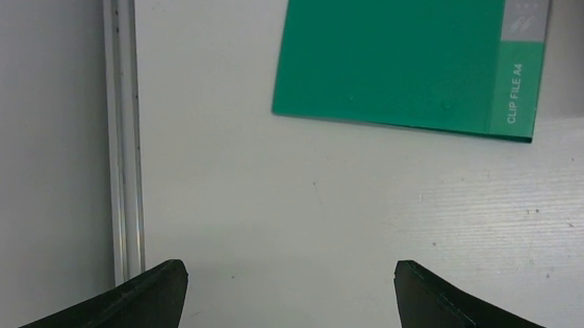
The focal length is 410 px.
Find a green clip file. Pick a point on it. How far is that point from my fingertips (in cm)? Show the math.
Where the fingertips would meet: at (288, 269), depth ≈ 14.9 cm
Green clip file: at (401, 42), depth ≈ 37.2 cm
Ahead = object depth - fingertip depth = 37.2 - 14.9 = 22.3 cm
Right of the fingertips ≈ 9.5 cm
Down from the fingertips ≈ -18.4 cm
Distance = √(ahead² + right² + down²) = √(22.3² + 9.5² + (-18.4)²) = 30.4 cm
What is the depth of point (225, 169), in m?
0.40
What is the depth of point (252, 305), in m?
0.39
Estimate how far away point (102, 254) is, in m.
0.50
